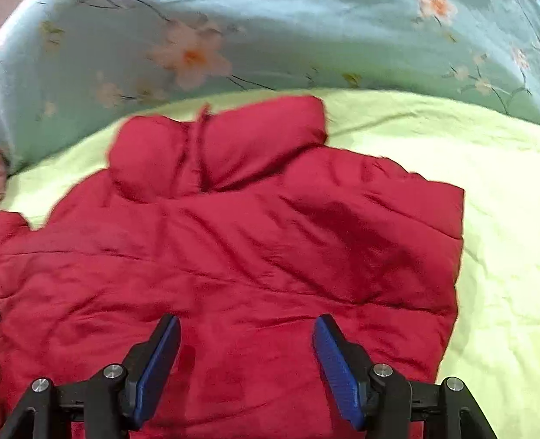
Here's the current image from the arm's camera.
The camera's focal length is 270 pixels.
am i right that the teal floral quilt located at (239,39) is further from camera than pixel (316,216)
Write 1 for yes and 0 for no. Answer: 1
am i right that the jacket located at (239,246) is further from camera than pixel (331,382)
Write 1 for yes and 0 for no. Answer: 1
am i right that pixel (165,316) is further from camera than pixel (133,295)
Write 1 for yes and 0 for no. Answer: 0
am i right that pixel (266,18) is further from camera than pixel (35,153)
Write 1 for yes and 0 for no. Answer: 0
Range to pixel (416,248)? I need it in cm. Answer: ~12.1 centimetres
